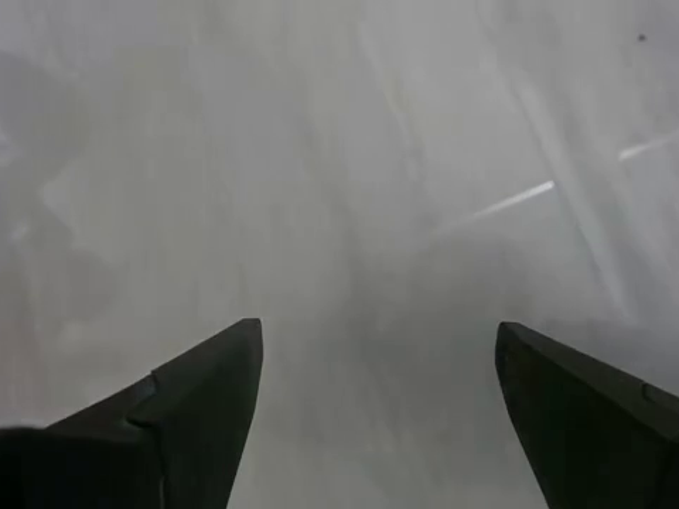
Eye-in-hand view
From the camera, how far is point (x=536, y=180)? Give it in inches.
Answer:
4.6 in.
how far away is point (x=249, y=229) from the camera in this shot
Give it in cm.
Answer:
13.6 cm.
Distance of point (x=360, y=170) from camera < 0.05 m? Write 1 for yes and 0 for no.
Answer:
0
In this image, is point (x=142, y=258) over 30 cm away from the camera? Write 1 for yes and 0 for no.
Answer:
0
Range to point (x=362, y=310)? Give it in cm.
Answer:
12.5 cm.
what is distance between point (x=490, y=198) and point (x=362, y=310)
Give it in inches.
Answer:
1.8 in.
